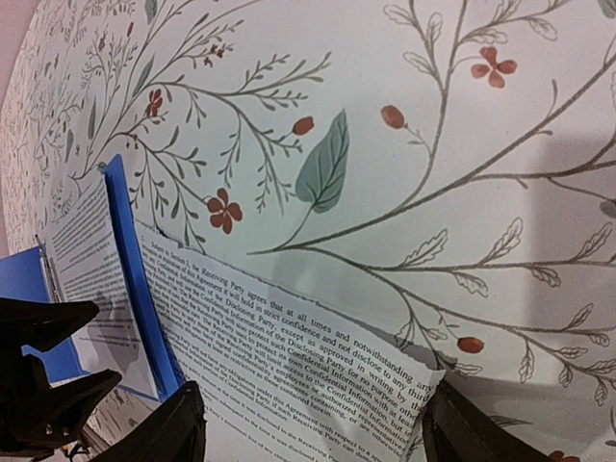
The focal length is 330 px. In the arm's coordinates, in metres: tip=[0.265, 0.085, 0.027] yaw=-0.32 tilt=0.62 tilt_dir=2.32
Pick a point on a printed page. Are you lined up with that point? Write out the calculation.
Printed page: at (300, 385)
Going straight down, the gripper lands at: (343, 368)
Offset right in the picture ≈ -0.019 m
Offset up in the picture ≈ -0.014 m
Picture right, in the arm's axes = (cos(yaw), sin(yaw)) = (cos(-0.32), sin(-0.32)) = (0.949, -0.315)
Picture up, in the arm's axes = (-sin(yaw), cos(yaw)) = (0.315, 0.949)
Move = offset right × picture right + offset up × picture up = -0.019 × (0.949, -0.315) + (-0.014) × (0.315, 0.949) = (-0.022, -0.007) m
Target = tip + move = (0.265, 0.085) + (-0.022, -0.007) = (0.243, 0.078) m
Length of the move = √((-0.022)² + (-0.007)²) = 0.023 m
Lined up (within 0.02 m)? 0.023 ≥ 0.02, so no
